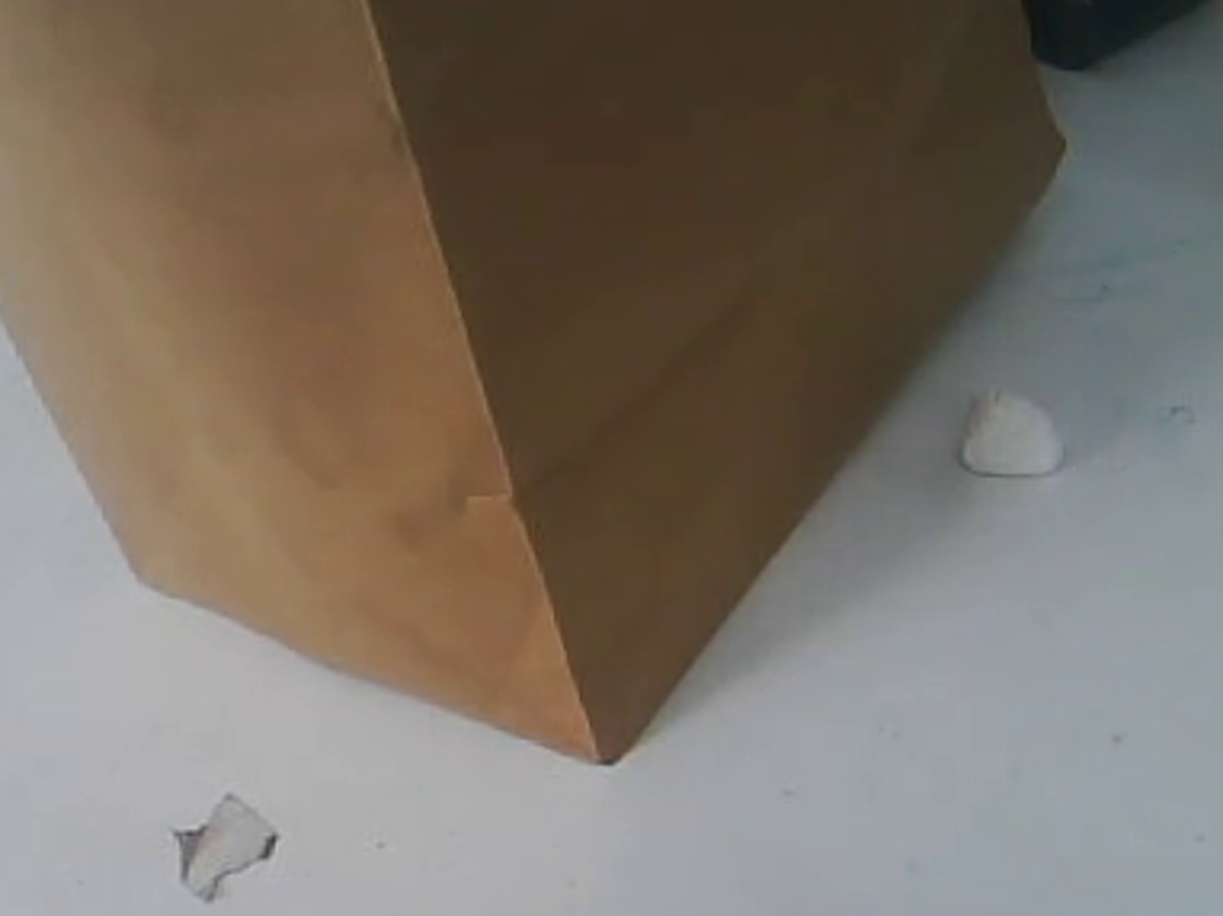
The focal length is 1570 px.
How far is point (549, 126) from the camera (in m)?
0.242
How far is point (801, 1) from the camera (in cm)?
28.5
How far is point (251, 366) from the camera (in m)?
0.275
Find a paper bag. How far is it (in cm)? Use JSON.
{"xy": [459, 286], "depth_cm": 23.7}
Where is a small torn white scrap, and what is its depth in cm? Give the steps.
Location: (238, 837)
Endpoints: (181, 876), (261, 816)
Span in the image = sqrt((261 - 181)^2 + (876 - 816)^2) = 100 px
True span: about 2.0 cm
Depth = focal length * true span / span in the image = 1570 * 2.0 / 100 = 31.4 cm
